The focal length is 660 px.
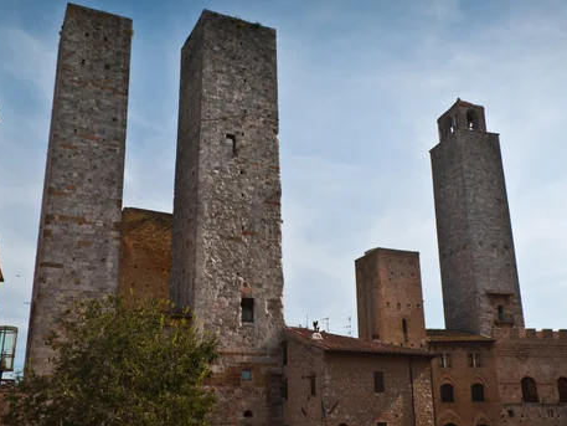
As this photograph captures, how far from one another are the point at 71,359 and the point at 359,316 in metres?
24.0

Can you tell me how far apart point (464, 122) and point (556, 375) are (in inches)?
665

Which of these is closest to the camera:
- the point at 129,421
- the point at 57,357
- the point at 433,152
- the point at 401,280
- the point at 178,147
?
the point at 129,421

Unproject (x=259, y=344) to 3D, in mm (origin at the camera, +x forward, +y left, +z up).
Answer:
(24332, 874, -4849)

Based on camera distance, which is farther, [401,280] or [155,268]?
[401,280]

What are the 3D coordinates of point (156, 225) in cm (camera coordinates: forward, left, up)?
(2924, 563, -55)

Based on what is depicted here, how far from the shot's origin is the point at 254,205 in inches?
1016

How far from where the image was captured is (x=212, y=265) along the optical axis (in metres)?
24.2

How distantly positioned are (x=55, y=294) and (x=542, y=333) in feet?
80.4

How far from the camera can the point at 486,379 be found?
108 feet

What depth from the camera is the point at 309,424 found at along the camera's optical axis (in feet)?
74.5

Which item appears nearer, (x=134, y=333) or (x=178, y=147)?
(x=134, y=333)

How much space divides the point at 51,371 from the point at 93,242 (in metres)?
4.46

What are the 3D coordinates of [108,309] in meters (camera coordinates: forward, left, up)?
(18.93, 5.05, -2.79)

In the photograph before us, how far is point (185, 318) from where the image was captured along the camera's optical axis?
78.2ft

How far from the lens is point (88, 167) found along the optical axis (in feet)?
76.0

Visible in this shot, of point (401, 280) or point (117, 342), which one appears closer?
point (117, 342)

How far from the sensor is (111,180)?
23.3 m

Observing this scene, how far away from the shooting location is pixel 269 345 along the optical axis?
963 inches

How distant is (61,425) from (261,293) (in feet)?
35.0

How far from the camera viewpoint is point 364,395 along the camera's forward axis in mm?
23579

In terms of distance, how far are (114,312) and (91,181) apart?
6449 mm

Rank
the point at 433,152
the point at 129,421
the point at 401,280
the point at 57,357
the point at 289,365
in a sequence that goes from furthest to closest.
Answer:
1. the point at 433,152
2. the point at 401,280
3. the point at 289,365
4. the point at 57,357
5. the point at 129,421
